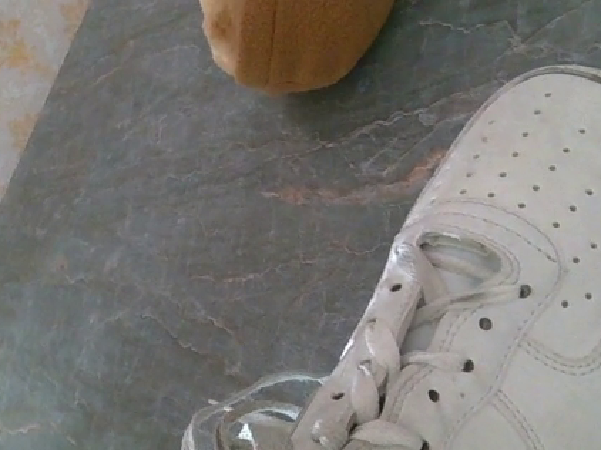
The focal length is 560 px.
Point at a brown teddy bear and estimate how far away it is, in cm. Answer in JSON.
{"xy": [286, 29], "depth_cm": 25.4}
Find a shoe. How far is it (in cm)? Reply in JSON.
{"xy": [502, 403], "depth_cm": 15.3}
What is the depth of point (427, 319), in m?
0.161
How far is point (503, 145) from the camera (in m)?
0.174
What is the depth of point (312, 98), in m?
0.318
